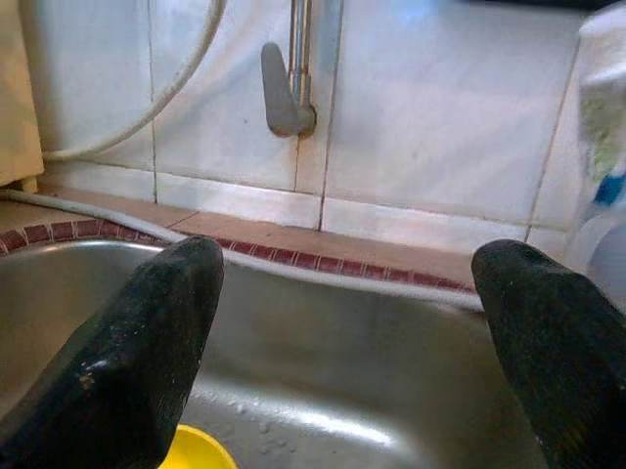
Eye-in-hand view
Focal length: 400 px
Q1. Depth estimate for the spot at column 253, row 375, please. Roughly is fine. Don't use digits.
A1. thirty-five centimetres

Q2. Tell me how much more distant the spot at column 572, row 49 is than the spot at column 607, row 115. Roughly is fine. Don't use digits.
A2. eight centimetres

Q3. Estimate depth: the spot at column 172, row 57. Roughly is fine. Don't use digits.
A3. thirty-eight centimetres

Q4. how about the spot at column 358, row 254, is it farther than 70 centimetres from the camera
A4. no

